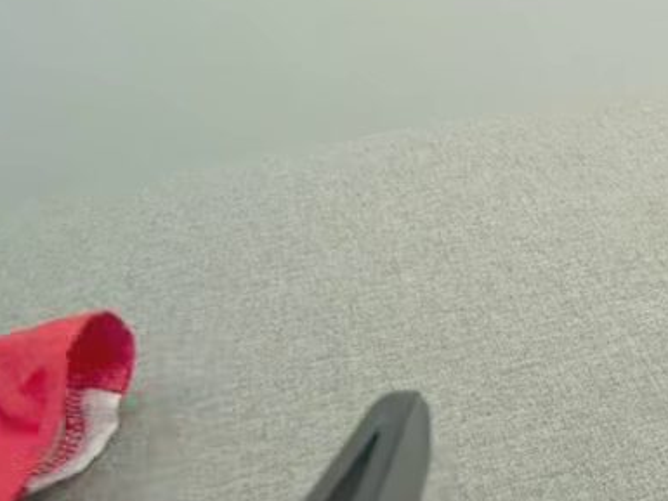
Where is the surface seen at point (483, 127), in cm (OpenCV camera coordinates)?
(8.2, -6.8, 47.8)

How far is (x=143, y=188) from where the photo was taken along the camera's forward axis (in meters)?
0.480

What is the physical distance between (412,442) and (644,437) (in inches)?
6.43

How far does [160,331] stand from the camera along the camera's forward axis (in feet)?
1.103

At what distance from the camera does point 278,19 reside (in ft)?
2.638

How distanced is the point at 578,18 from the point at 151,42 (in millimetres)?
380

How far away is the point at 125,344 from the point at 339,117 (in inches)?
22.39

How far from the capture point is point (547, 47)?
2.719ft

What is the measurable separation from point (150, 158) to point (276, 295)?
1.750 ft

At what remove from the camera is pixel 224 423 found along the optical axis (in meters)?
0.282

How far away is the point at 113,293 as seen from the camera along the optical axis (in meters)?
0.369

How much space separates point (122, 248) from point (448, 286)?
0.152 meters

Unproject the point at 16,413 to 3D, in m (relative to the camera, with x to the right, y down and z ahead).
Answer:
(-0.087, 0.047, 0.268)

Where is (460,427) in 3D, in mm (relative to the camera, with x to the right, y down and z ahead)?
(38, 54, 258)

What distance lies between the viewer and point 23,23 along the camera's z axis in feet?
2.610

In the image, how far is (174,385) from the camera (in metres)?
0.304

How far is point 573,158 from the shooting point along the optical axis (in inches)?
16.52

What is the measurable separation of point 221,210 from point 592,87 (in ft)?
1.761
